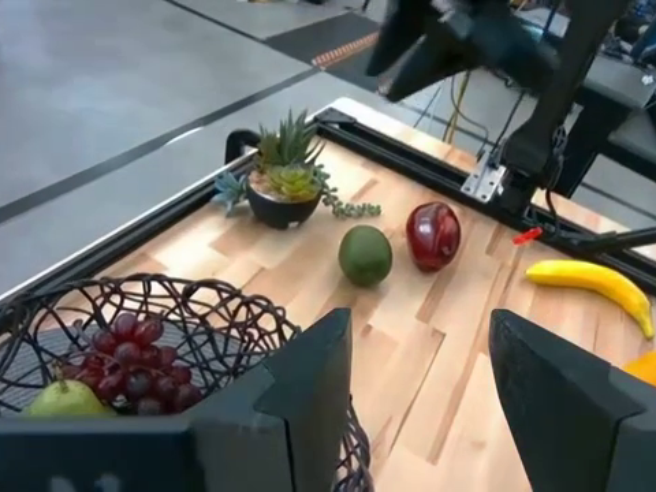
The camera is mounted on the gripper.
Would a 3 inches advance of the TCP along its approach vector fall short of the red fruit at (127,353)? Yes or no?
yes

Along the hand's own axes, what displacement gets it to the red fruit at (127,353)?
7.9 inches to the left, 5.1 inches down, 7.3 inches forward

